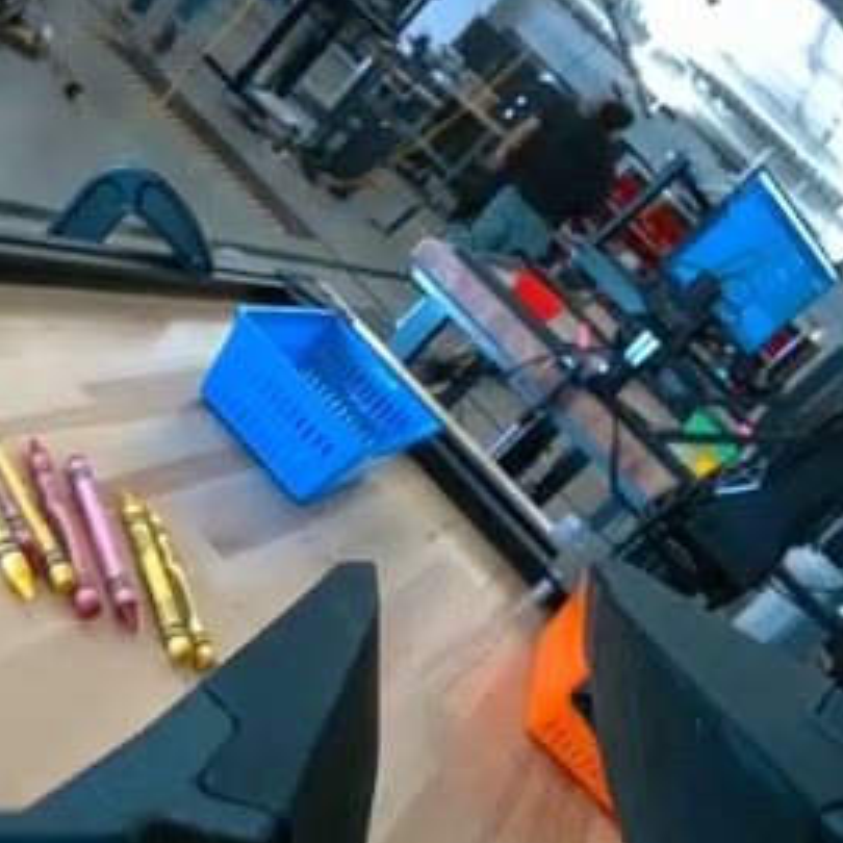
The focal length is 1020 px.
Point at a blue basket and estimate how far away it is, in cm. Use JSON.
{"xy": [323, 410], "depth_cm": 54.8}
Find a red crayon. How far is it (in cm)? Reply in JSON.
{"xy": [54, 504], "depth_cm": 39.3}
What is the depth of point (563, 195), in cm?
405.7
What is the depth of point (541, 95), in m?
4.336
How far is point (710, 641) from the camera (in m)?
0.083
